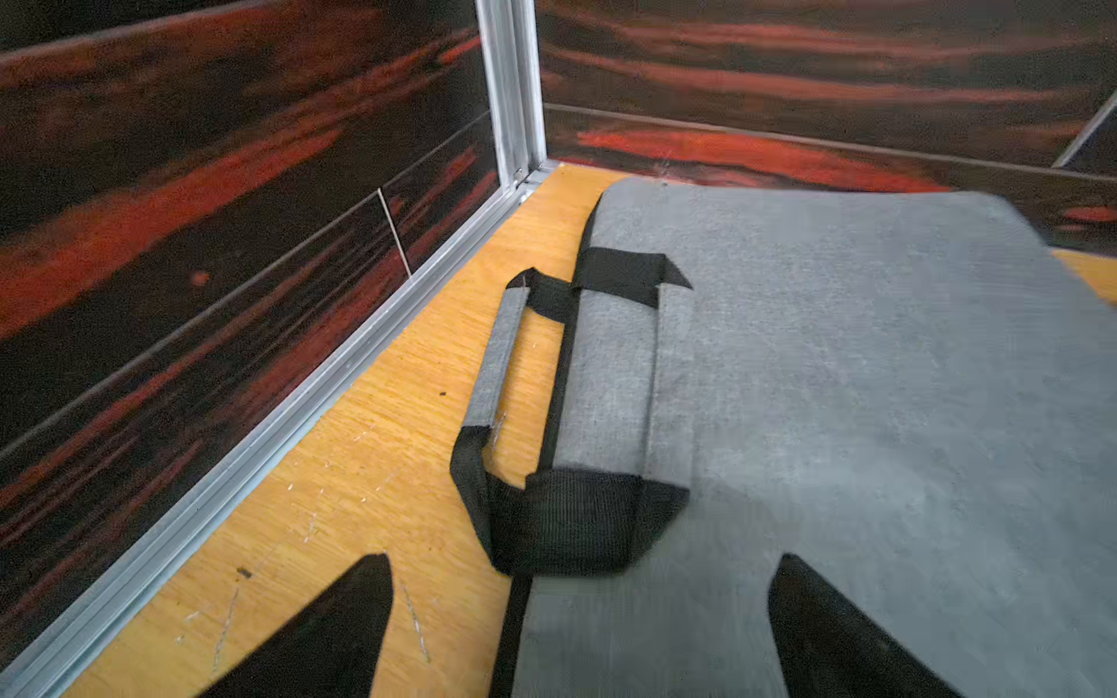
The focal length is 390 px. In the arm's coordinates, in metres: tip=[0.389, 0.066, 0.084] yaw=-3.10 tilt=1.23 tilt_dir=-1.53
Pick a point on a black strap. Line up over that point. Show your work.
Black strap: at (567, 520)
Where the gripper would land: (565, 610)
Offset right in the picture ~ 0.001 m
Offset up in the picture ~ 0.027 m
Picture right, in the arm's axes = (cos(yaw), sin(yaw)) = (cos(-3.10), sin(-3.10)) = (-0.999, -0.042)
Picture up, in the arm's axes = (-sin(yaw), cos(yaw)) = (0.042, -0.999)
Move = offset right * picture right + offset up * picture up = 0.001 * (-0.999, -0.042) + 0.027 * (0.042, -0.999) = (0.000, -0.027) m
Goal = tip + move = (0.389, 0.066) + (0.000, -0.027) = (0.389, 0.039) m
Distance to move = sqrt(0.000**2 + (-0.027)**2) = 0.027 m
Lined up to begin with (within 0.02 m)? 0.027 >= 0.02, so no
